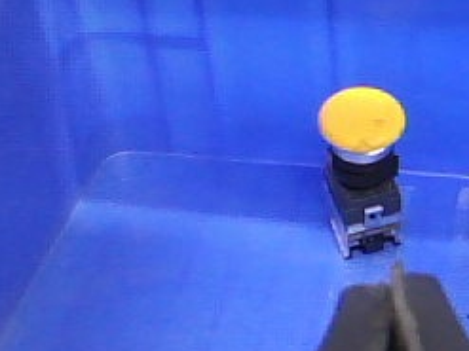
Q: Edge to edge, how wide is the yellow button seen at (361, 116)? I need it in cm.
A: It's about 4 cm across.
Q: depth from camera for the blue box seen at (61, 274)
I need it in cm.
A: Close to 45 cm.
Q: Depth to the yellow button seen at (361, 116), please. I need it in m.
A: Looks like 0.41 m.
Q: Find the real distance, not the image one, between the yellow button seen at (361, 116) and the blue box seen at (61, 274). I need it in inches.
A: Straight line: 7 in.
